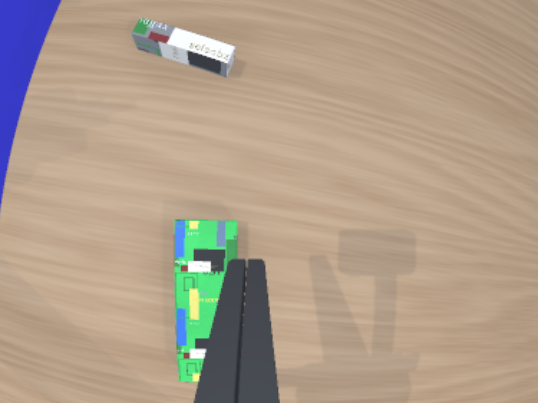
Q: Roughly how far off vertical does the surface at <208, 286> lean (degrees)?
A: 90
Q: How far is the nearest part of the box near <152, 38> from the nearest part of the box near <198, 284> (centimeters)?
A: 11
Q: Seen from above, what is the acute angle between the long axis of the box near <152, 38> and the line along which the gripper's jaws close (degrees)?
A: 21
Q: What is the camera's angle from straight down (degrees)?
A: 9
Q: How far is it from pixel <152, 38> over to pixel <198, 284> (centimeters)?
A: 17
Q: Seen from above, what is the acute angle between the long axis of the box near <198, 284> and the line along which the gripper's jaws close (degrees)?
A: 88
